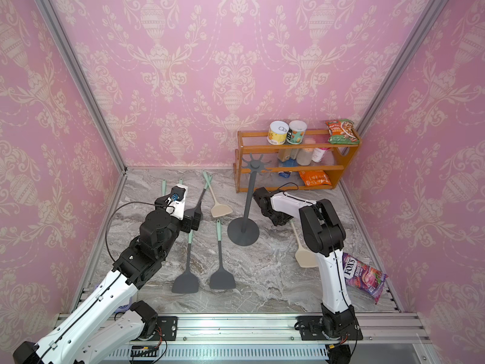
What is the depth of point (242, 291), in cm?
83.2
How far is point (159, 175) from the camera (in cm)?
119.8
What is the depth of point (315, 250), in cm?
61.0
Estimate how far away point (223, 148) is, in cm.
115.9
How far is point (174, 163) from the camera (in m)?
1.251
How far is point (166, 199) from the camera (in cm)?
65.7
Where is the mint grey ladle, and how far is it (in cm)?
(187, 282), 85.5 cm
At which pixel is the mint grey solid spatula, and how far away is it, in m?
(223, 279), 0.835 m
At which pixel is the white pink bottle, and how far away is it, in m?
(319, 152), 0.985 m
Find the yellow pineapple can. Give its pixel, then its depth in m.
(277, 135), 0.877 m
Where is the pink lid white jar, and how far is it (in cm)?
(304, 156), 101.0 cm
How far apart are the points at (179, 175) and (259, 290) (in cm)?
68.0
